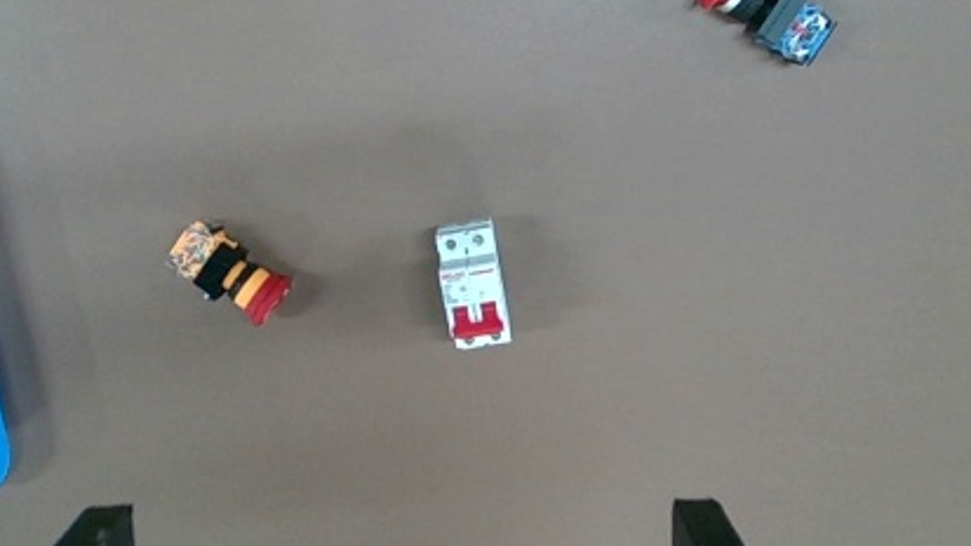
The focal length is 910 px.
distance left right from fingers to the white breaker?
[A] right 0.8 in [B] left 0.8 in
A
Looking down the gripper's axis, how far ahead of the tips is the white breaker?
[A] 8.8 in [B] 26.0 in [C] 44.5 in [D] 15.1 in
D
